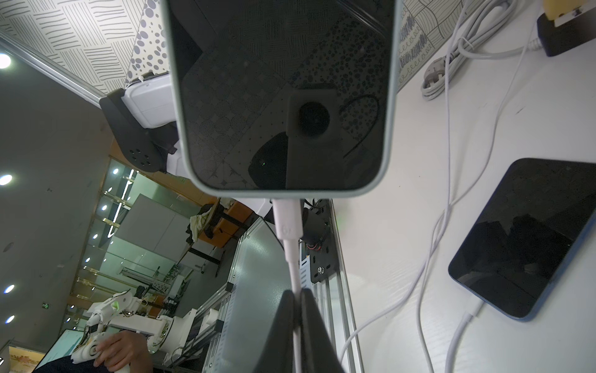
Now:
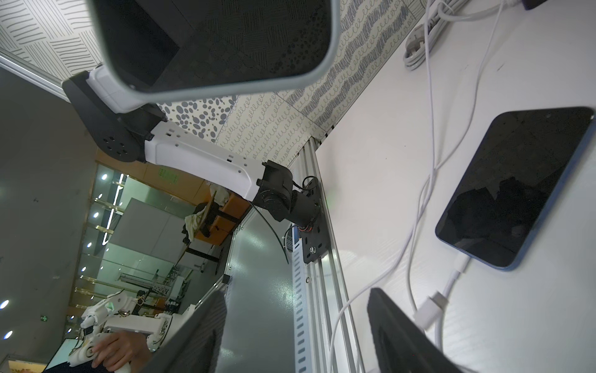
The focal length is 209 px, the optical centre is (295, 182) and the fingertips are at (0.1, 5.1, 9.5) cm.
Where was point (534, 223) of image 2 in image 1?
[551, 277]
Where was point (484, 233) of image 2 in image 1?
[494, 268]
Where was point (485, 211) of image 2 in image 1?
[497, 246]
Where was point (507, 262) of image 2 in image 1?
[523, 312]
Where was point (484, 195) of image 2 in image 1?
[497, 230]
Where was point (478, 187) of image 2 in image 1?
[491, 220]
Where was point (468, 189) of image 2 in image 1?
[481, 221]
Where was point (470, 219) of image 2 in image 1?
[481, 253]
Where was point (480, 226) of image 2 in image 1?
[491, 260]
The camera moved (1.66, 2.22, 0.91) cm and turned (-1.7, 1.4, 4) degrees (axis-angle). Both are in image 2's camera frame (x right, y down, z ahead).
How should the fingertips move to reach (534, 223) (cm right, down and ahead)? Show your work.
In image 1: (551, 277)
Lens distortion: small, but non-square pixels can throw off triangulation
Estimated depth ≈ 17.6 cm
Right of the camera ≈ 20.2 cm
Down from the camera ≈ 3.3 cm
From the fingertips = (right, down, depth) − fingertips = (20.2, 3.3, 17.6) − (0.1, 5.1, 9.5) = (20.1, -1.8, 8.1) cm
Would the fingertips close on that exact spot? no
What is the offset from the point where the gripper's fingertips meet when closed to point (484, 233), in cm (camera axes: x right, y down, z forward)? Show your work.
In image 1: (494, 268)
Lens distortion: small, but non-square pixels can throw off triangulation
Estimated depth ≈ 20.2 cm
Right of the camera ≈ 18.3 cm
Down from the camera ≈ 4.6 cm
From the fingertips = (right, down, depth) − fingertips = (18.3, 4.6, 20.2) − (0.1, 5.1, 9.5) = (18.2, -0.5, 10.7) cm
Would the fingertips close on that exact spot? no
